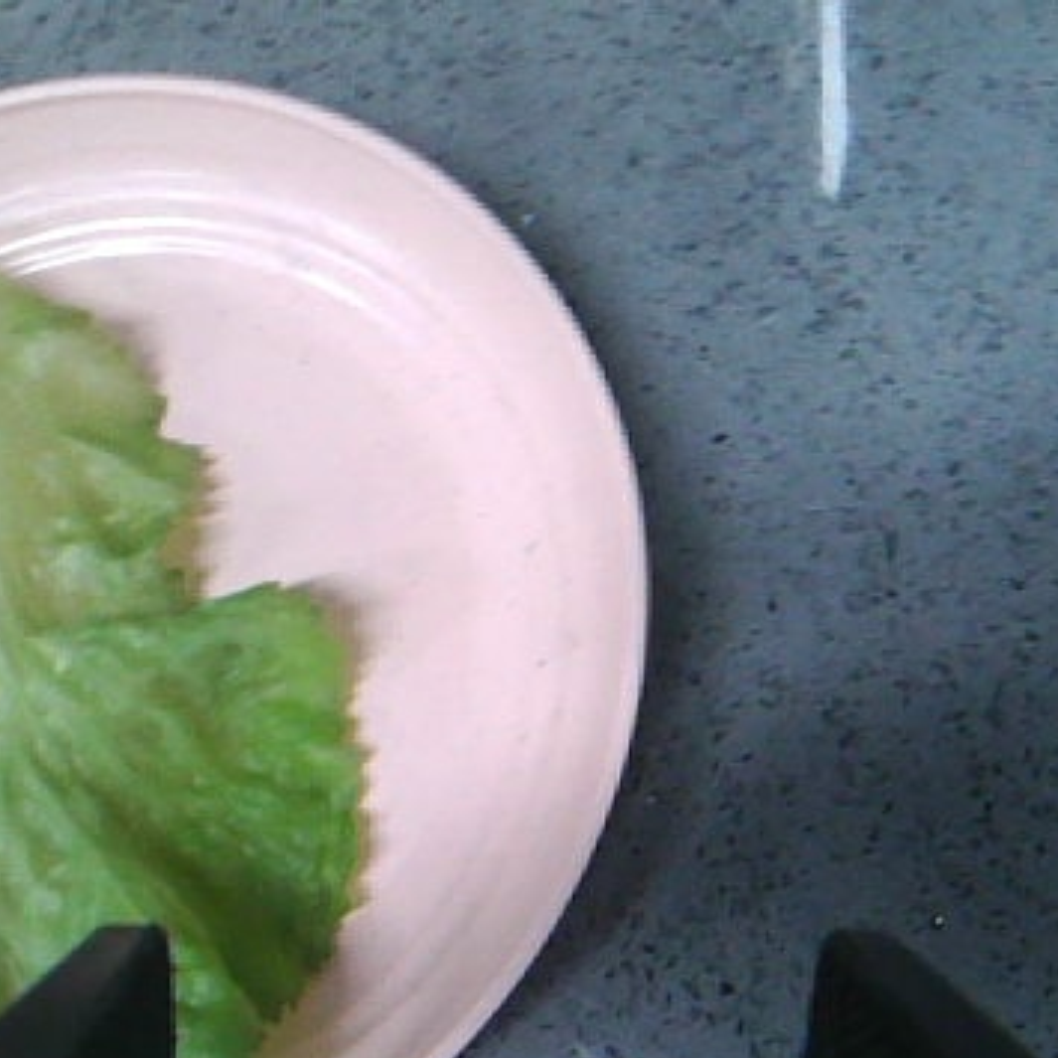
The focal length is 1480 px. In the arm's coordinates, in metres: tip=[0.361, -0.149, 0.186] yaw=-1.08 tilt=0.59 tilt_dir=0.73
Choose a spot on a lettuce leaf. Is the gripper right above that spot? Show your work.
Lettuce leaf: pixel (67, 746)
Where the gripper would land: (607, 1002)
Error right in the image ≈ -0.088 m
Error up in the image ≈ 0.041 m
Image right, in the arm's axes = (cos(yaw), sin(yaw)) = (cos(-1.08), sin(-1.08)) = (0.471, -0.882)
Image up, in the arm's axes = (-sin(yaw), cos(yaw)) = (0.882, 0.471)
Move = error right × image right + error up × image up = -0.088 × (0.471, -0.882) + 0.041 × (0.882, 0.471) = (-0.005, 0.097) m
New position = tip + move = (0.361, -0.149) + (-0.005, 0.097) = (0.356, -0.052) m
Length of the move = √((-0.005)² + 0.097²) = 0.097 m
Lined up (within 0.02 m)? 0.097 ≥ 0.02, so no
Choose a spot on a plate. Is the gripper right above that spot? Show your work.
Plate: pixel (385, 379)
Where the gripper would land: (607, 1002)
Error right in the image ≈ -0.039 m
Error up in the image ≈ 0.109 m
Image right, in the arm's axes = (cos(yaw), sin(yaw)) = (cos(-1.08), sin(-1.08)) = (0.471, -0.882)
Image up, in the arm's axes = (-sin(yaw), cos(yaw)) = (0.882, 0.471)
Move = error right × image right + error up × image up = -0.039 × (0.471, -0.882) + 0.109 × (0.882, 0.471) = (0.078, 0.086) m
New position = tip + move = (0.361, -0.149) + (0.078, 0.086) = (0.439, -0.063) m
Length of the move = √(0.078² + 0.086²) = 0.116 m
Lined up (within 0.02 m)? 0.116 ≥ 0.02, so no
